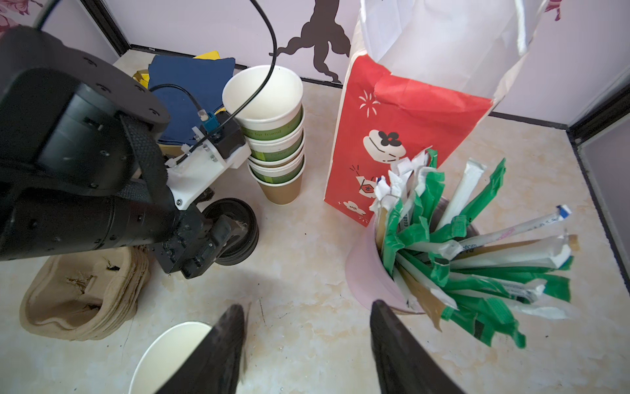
### distance camera the point at (172,362)
22.1cm

### does the point at (334,265) exceed 79cm in distance from the camera
Nope

### Which is closer: the point at (119,162), the point at (203,264)?
The point at (119,162)

### Estimate the camera's range to the point at (119,316).
26.4cm

### Next: the point at (299,32) or the point at (197,171), which is closer to the camera?
The point at (197,171)

### Between the point at (119,162) and the point at (119,316), how far is it?
23.1cm

### Find the real distance, not the image one, between the point at (172,362) and the point at (334,265).
22.2cm

### In three-dimensional space, how far apart are the point at (299,32) and the point at (197,171)?
45.2cm

